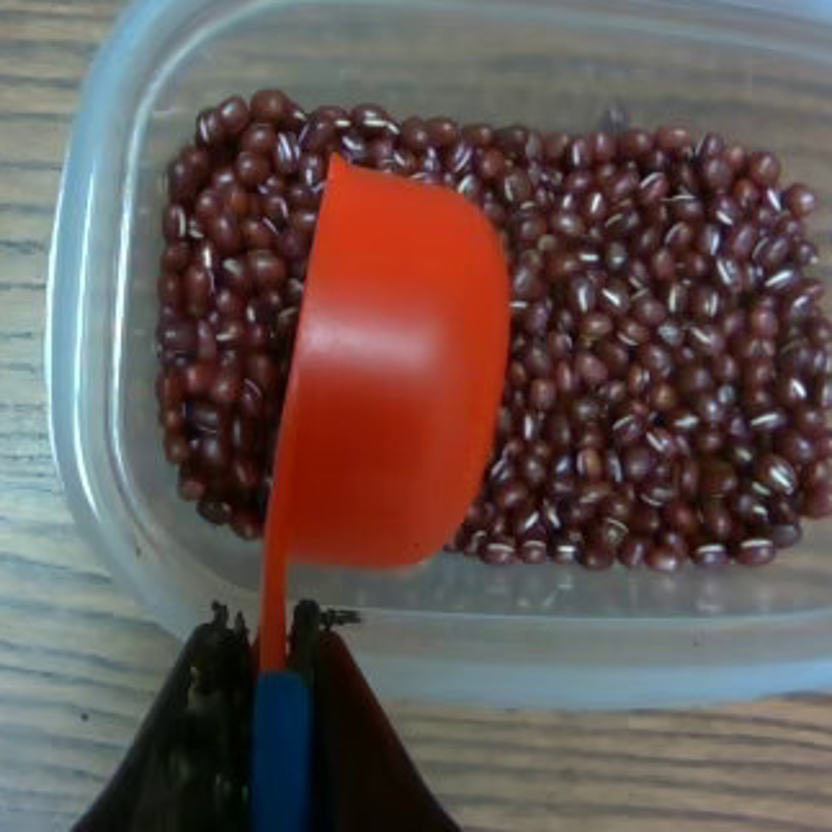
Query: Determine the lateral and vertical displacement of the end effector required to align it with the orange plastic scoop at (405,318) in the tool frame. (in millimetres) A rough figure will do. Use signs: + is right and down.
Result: [16, -29]
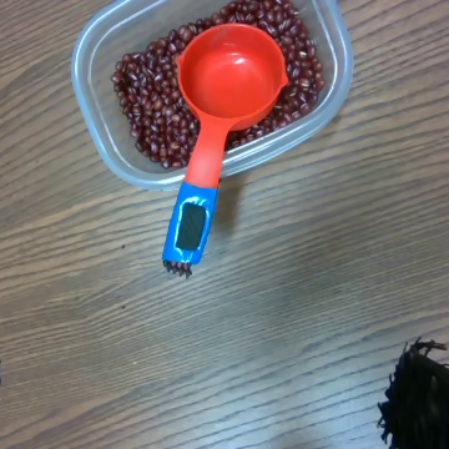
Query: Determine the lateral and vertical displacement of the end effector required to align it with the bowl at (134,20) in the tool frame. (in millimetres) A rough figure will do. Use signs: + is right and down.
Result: [-41, -82]
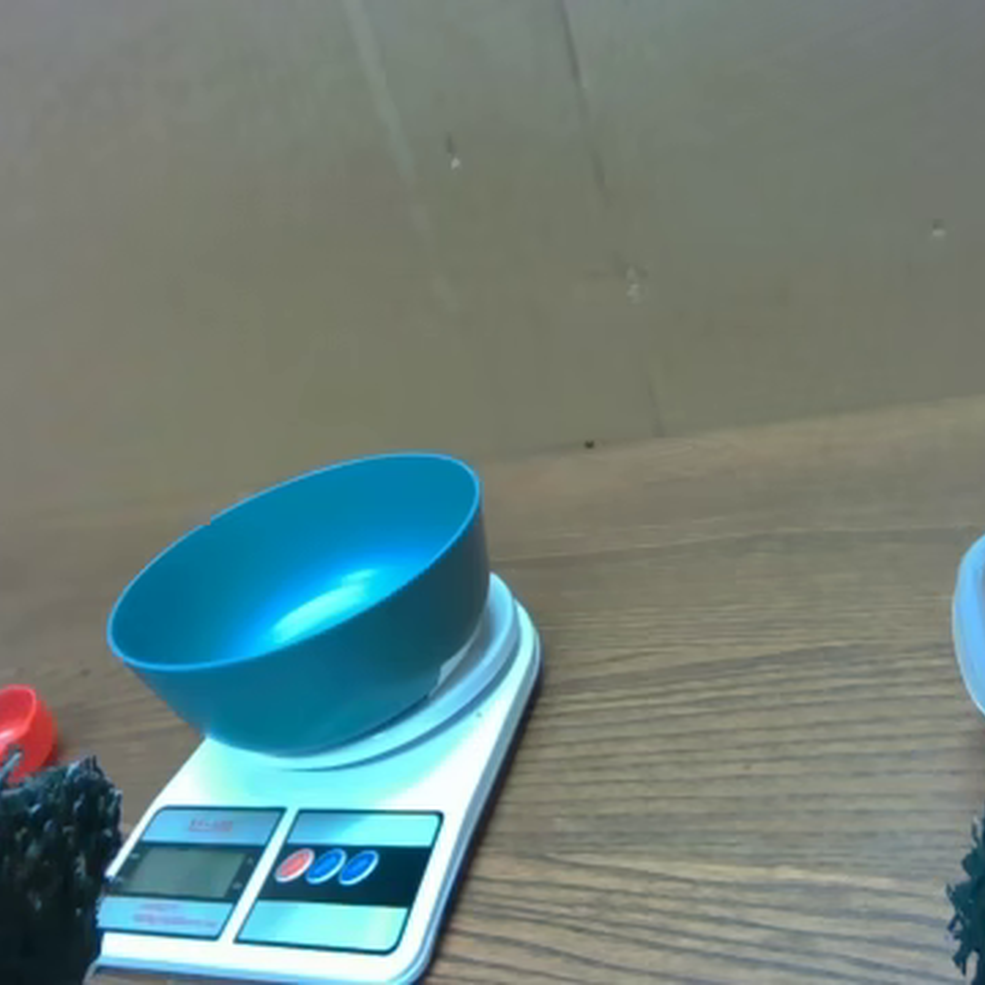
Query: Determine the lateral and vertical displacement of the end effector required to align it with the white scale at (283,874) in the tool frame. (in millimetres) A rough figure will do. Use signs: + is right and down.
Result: [-103, 199]
